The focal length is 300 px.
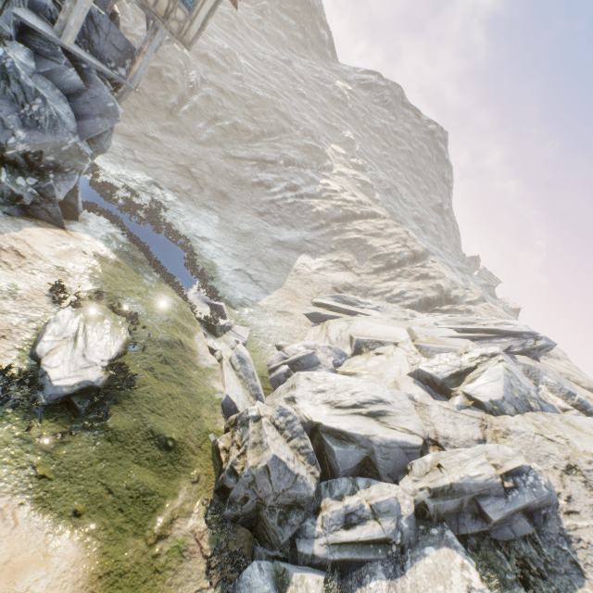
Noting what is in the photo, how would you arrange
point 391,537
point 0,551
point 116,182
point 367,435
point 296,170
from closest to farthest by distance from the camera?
point 0,551 → point 391,537 → point 367,435 → point 116,182 → point 296,170

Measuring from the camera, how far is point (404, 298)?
1288 inches

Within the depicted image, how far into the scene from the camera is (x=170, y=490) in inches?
314

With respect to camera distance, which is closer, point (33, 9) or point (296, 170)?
point (33, 9)

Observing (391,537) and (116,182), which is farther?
(116,182)

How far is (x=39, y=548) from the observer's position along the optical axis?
5.24 metres

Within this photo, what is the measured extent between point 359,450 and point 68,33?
1905 centimetres

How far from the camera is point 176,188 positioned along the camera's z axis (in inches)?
1008

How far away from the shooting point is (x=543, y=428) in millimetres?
12406

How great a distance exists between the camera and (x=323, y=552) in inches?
334

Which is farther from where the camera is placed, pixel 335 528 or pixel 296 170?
pixel 296 170

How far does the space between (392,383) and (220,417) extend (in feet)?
30.9

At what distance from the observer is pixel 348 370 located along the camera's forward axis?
57.0ft

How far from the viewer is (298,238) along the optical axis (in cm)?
3278

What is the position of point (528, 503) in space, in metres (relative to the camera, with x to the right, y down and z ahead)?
(6.92, 6.18, 8.84)

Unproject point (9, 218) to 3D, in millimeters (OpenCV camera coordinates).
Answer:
(-9853, -2690, 10188)

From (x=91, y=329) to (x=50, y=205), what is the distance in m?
6.38

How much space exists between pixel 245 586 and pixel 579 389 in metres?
37.2

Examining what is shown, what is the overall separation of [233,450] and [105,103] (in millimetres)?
15838

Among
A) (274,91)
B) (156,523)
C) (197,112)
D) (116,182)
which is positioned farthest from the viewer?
(274,91)

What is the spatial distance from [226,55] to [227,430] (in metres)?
56.9

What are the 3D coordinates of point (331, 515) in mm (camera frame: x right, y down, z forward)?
(1064, 6709, 9078)

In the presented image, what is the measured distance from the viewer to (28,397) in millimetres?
6613
